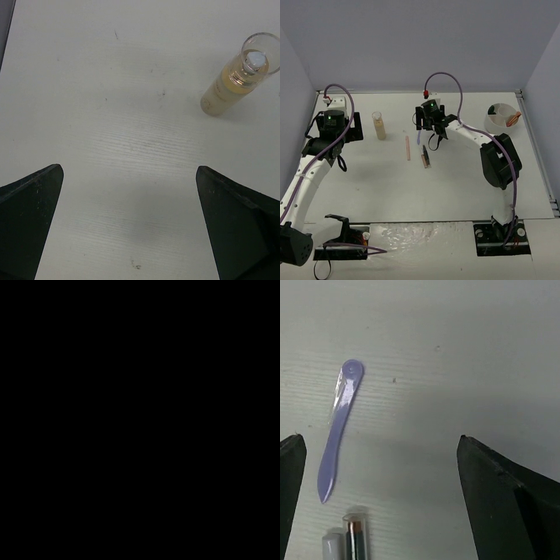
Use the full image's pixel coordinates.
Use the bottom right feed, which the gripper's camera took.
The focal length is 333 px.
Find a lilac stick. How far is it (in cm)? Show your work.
Position in the image: (337, 430)
Edges: (323, 503), (355, 360)
Size in the image = sqrt((355 - 323)^2 + (503 - 360)^2) = 147 px
Actual size ≈ 10.6 cm
Depth = focal length * actual size / size in the image = 333 * 10.6 / 147 = 24.0 cm
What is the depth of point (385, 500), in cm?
23.7
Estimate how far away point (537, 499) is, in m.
0.075
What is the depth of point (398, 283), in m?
0.243
